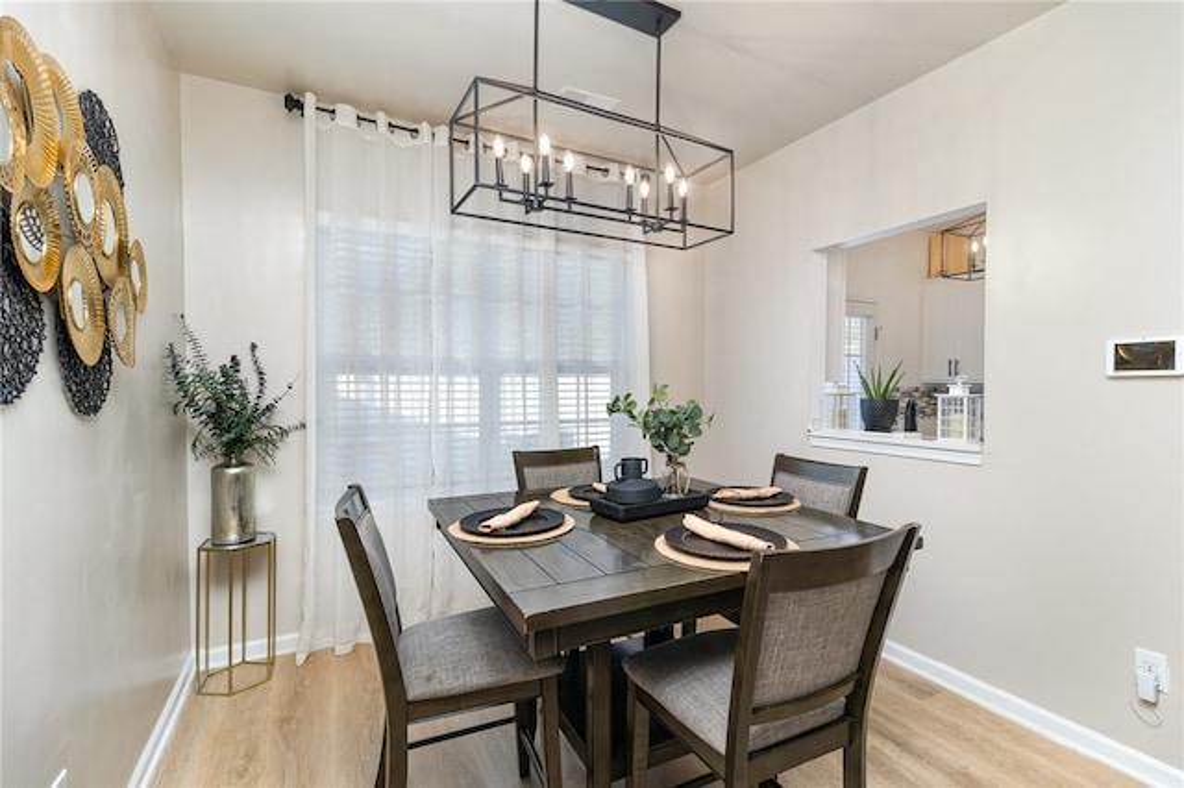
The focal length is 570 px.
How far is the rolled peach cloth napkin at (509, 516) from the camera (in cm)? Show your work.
Edge pixels: (479, 531), (540, 504)
Physical size: about 20.9 cm
Size in the image = sqrt((540 - 479)^2 + (531 - 504)^2) = 67 px
Depth = focal length * physical size / size in the image = 570 * 20.9 / 67 = 177.8 cm
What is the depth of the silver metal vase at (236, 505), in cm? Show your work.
Edge pixels: (232, 464), (232, 546)
Physical size: about 34.4 cm
Size in the image = 546 - 464 = 82 px
Depth = focal length * physical size / size in the image = 570 * 34.4 / 82 = 239.1 cm
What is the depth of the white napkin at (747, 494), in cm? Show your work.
Edge pixels: (712, 494), (781, 492)
Physical size: about 27.2 cm
Size in the image = sqrt((781 - 712)^2 + (494 - 492)^2) = 69 px
Depth = focal length * physical size / size in the image = 570 * 27.2 / 69 = 224.7 cm
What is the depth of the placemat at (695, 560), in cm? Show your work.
Edge pixels: (654, 541), (748, 570)
Physical size: about 25.5 cm
Size in the image = sqrt((748 - 654)^2 + (570 - 541)^2) = 98 px
Depth = focal length * physical size / size in the image = 570 * 25.5 / 98 = 148.3 cm
